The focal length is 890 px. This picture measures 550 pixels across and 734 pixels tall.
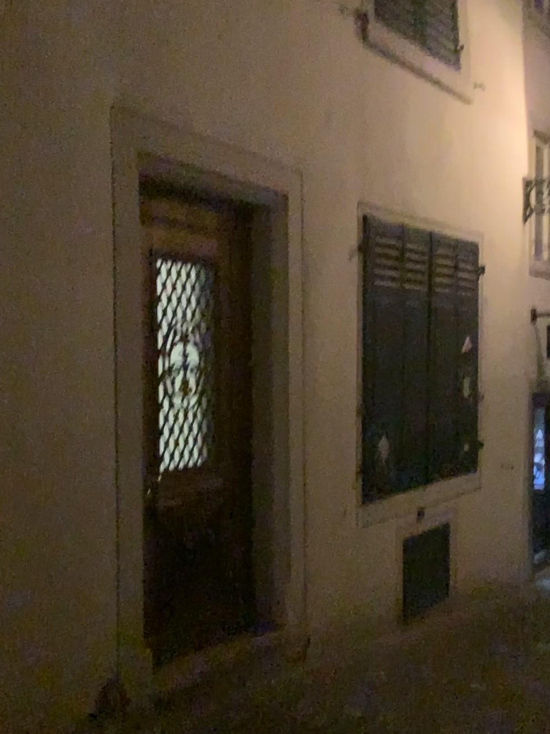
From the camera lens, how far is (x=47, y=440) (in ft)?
12.4

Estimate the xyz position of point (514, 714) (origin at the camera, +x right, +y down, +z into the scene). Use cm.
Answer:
(119, 173, 437)

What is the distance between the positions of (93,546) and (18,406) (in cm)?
84

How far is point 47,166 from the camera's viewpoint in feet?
12.4

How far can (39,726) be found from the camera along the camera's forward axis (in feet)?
12.2

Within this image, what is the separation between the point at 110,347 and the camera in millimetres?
4163

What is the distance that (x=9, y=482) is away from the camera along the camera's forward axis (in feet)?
11.7

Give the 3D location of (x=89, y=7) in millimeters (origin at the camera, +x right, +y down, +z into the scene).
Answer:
(-804, -1557, 3968)

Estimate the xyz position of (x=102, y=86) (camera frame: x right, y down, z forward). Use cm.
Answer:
(-77, -125, 407)

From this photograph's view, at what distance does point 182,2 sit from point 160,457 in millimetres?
2331

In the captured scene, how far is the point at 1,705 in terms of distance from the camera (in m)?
3.54

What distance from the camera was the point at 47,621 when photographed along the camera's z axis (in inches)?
148

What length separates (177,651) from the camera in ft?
15.7

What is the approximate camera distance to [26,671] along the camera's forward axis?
3663 millimetres
